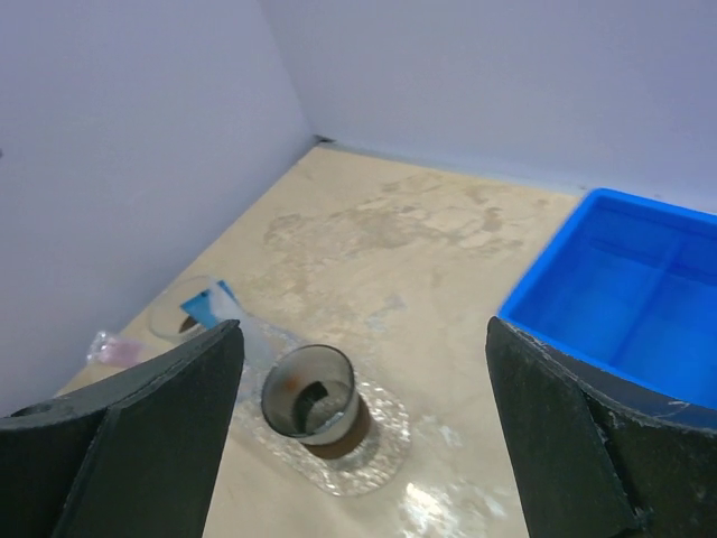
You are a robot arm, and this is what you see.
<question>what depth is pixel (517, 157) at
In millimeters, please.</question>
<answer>630 millimeters</answer>
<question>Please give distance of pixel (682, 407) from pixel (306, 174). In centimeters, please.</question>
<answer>75.2 centimeters</answer>
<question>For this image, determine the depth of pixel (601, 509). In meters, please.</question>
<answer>0.076 meters</answer>
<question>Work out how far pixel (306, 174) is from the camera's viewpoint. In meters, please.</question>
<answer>0.781 meters</answer>
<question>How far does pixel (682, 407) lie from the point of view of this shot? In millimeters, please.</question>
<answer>75 millimeters</answer>
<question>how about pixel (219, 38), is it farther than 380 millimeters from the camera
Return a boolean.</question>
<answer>true</answer>
